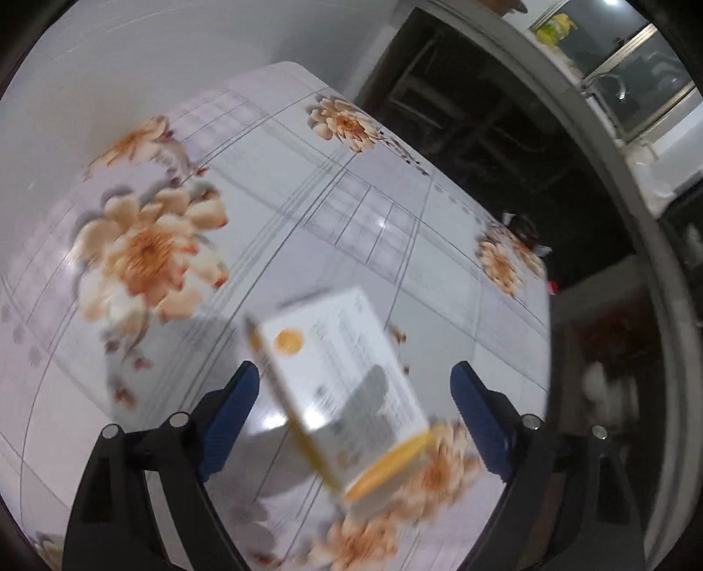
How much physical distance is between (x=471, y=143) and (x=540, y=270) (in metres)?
0.780

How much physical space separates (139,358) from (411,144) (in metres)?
1.334

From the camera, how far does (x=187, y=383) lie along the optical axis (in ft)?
0.439

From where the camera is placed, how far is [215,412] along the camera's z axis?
0.237 feet

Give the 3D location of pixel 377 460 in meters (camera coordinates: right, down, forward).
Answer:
(0.014, 0.094, 0.134)

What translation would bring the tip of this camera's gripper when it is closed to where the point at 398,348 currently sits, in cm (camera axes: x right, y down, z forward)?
(3.7, 0.6, 7.6)

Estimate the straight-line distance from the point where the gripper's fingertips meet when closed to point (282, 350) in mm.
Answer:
38

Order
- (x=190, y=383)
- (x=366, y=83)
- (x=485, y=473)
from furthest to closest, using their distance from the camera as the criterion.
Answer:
1. (x=366, y=83)
2. (x=485, y=473)
3. (x=190, y=383)

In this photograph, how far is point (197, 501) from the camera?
39mm

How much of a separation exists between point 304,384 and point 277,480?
7.0 centimetres

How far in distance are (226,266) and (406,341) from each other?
0.148 meters

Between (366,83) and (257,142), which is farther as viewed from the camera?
(366,83)

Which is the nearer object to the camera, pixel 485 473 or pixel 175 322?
pixel 175 322

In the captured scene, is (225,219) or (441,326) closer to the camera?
(225,219)

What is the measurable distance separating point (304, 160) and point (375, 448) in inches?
9.80

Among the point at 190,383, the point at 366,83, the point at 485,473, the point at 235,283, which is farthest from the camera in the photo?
the point at 366,83

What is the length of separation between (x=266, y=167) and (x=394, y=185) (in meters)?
0.143

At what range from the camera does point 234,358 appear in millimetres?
153

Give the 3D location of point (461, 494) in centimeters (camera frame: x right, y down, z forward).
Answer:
(9.7, 17.7, 17.9)

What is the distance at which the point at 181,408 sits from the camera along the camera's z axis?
12.7 cm

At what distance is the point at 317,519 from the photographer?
0.432 ft

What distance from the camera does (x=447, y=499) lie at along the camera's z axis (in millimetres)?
173

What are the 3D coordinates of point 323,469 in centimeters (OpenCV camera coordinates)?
(-1.7, 10.0, 13.3)

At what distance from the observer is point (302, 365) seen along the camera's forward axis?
5.48 inches

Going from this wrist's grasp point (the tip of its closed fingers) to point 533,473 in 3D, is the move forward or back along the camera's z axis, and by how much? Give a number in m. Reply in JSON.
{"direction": "back", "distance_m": 0.085}

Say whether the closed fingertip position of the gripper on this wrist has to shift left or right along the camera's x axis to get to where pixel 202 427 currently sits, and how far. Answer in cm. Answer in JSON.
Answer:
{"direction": "left", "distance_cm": 4.5}

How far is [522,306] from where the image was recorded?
1.029 ft
